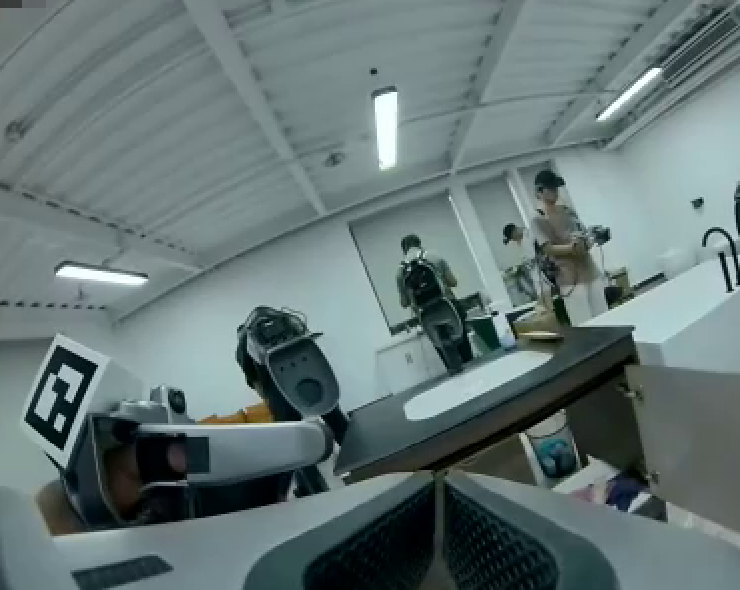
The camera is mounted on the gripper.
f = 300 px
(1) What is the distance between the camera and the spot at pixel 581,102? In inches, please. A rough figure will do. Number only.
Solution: 120
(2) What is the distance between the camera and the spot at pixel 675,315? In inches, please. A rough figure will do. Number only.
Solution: 35
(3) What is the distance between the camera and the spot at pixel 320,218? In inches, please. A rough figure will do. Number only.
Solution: 166
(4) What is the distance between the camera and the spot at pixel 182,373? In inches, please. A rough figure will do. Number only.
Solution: 164
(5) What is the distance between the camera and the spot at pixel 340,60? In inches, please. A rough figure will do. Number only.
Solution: 79
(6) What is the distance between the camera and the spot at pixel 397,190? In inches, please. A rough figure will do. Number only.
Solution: 171
